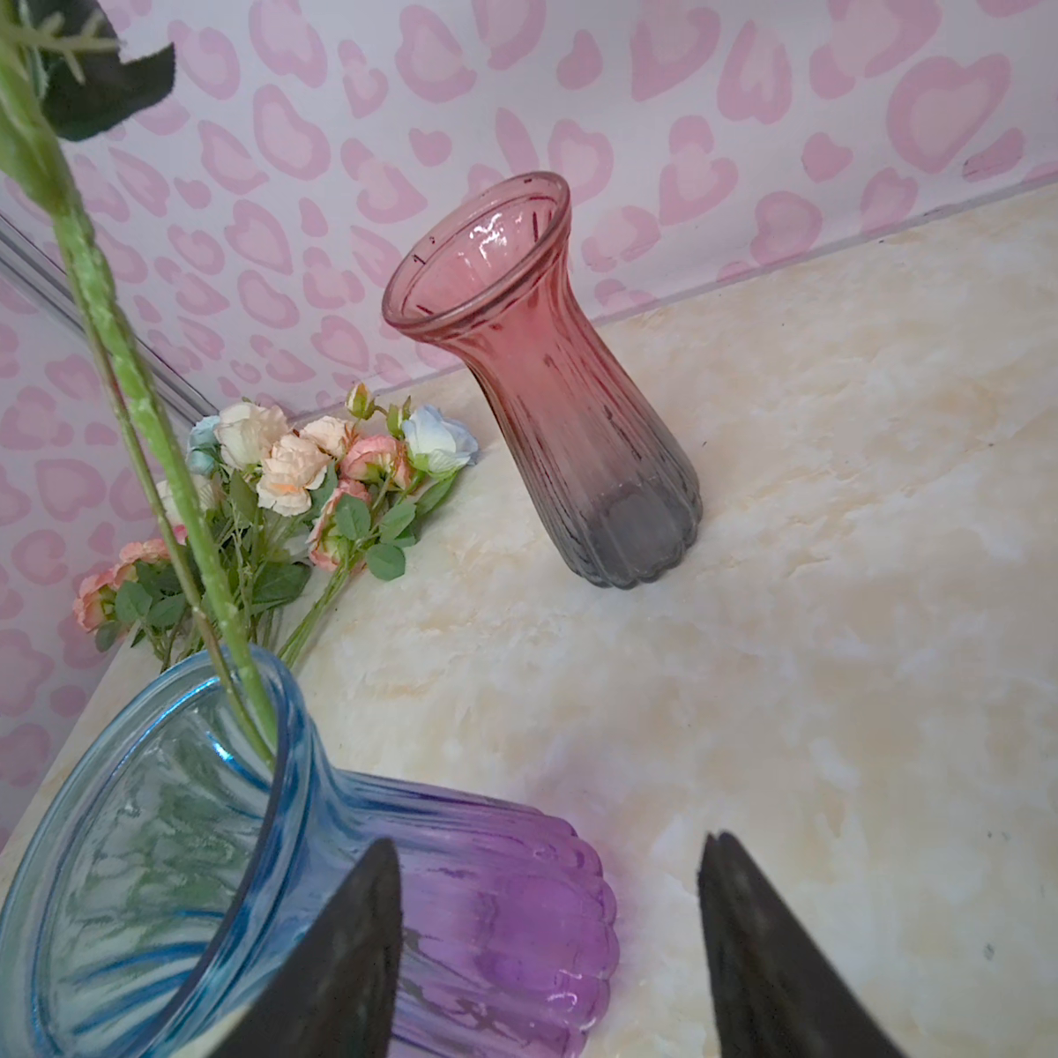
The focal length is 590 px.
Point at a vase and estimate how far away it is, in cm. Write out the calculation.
Position in the image: (484, 255)
Endpoints: (457, 209), (624, 587)
Size in pixels = √((624 − 457)² + (587 − 209)²) = 413 px
Real size ≈ 22.2 cm
Depth = focal length × real size / size in pixels = 590 × 22.2 / 413 = 31.7 cm
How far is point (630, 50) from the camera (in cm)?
43.6
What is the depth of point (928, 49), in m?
0.402
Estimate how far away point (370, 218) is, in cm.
58.0
